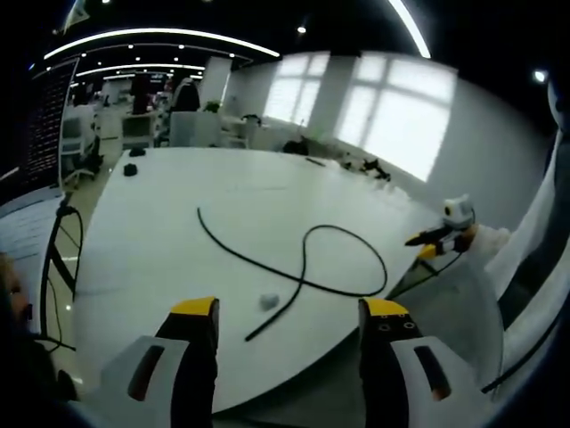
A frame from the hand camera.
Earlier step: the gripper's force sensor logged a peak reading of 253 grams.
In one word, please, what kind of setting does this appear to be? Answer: Office
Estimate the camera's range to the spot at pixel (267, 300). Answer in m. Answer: around 0.307 m
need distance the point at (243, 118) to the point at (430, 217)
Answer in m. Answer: around 3.468 m
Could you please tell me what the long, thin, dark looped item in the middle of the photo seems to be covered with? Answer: Black rubber or plastic
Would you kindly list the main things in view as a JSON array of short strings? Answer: ["black cable", "white table", "gripper fingers with yellow tips", "small grey object", "windows", "ceiling lights", "office chairs"]
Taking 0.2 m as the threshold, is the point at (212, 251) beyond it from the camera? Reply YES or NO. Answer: YES
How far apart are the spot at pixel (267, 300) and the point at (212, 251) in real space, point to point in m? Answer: around 0.161 m
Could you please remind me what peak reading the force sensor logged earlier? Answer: 253 grams
